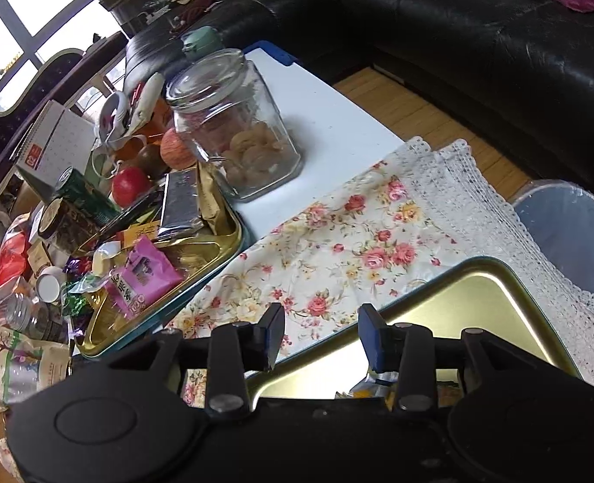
**Which one is more distant from the lens: the spot at pixel <103, 375> or the spot at pixel <477, 305>?**
spot at pixel <477, 305>

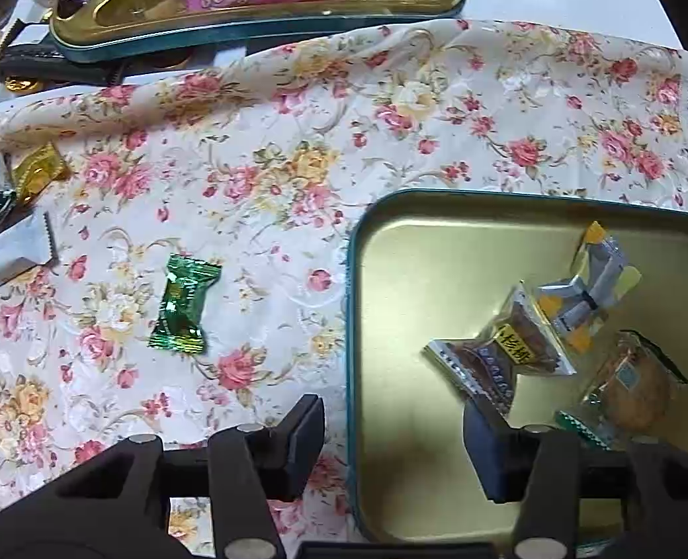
**Which one is more distant from the lens: the spot at pixel <455, 2> or the spot at pixel <86, 439>?**
spot at pixel <455, 2>

